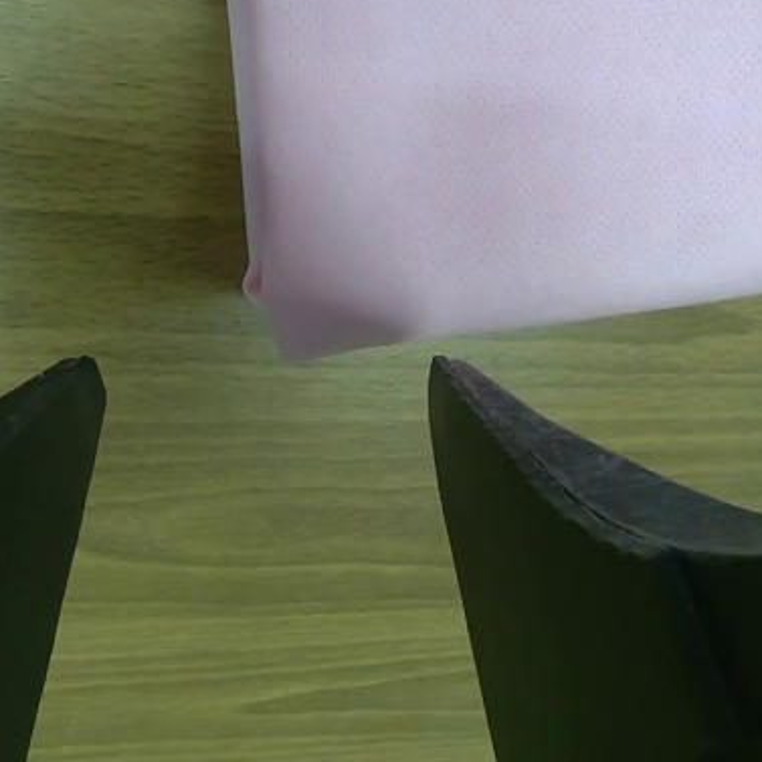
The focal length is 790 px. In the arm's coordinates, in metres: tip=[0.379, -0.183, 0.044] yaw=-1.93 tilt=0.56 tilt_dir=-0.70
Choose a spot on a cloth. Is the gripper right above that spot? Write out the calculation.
Cloth: pixel (587, 55)
Spot straight below the gripper: (242, 319)
Offset right in the image ≈ 0.064 m
Offset up in the image ≈ 0.056 m
Image right, in the arm's axes = (cos(yaw), sin(yaw)) = (cos(-1.93), sin(-1.93)) = (-0.352, -0.936)
Image up, in the arm's axes = (-sin(yaw), cos(yaw)) = (0.936, -0.352)
Move = offset right × image right + offset up × image up = 0.064 × (-0.352, -0.936) + 0.056 × (0.936, -0.352) = (0.030, -0.080) m
Goal = tip + move = (0.379, -0.183) + (0.030, -0.080) = (0.409, -0.263) m
Distance to move = √(0.030² + (-0.080)²) = 0.085 m
Lined up (within 0.02 m)? 0.085 ≥ 0.02, so no
